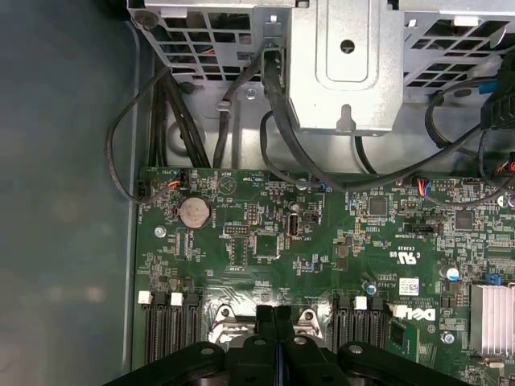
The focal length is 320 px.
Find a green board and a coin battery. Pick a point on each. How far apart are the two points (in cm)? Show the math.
Green board: at (242, 189), depth ≈ 21.6 cm
Coin battery: at (194, 211), depth ≈ 21.0 cm
Gap across the image ≈ 3.5 cm
Depth gap = 21.6 − 21.0 = 0.6 cm
Straight-line distance = √(gap across the image² + depth gap²) = √(3.5² + 0.6²) = 3.6 cm
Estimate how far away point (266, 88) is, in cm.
15.1
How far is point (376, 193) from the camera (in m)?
0.215
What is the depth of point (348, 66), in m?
0.135
